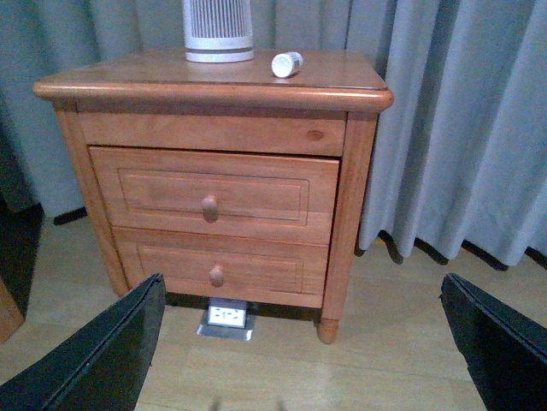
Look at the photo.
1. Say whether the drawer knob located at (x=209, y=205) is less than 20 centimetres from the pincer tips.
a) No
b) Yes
a) No
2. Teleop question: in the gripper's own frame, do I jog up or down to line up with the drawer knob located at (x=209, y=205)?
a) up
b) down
b) down
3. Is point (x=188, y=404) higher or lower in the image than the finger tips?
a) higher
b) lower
b) lower
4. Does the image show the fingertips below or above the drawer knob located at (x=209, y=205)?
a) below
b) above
a) below
